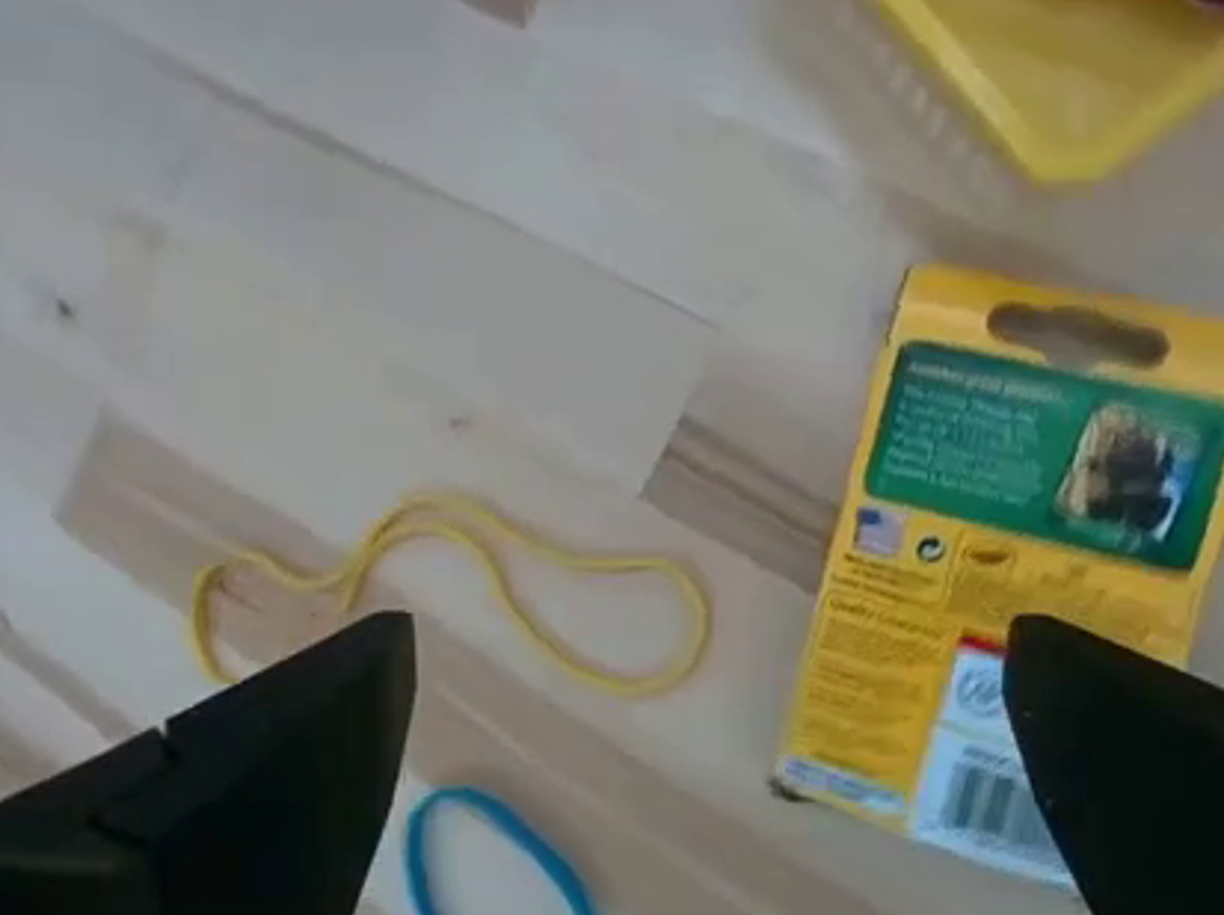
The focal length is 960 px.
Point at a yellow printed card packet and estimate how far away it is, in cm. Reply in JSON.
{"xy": [1065, 424], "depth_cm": 18.4}
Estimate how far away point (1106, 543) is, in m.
0.182
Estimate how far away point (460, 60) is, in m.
0.236
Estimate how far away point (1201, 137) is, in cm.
19.0
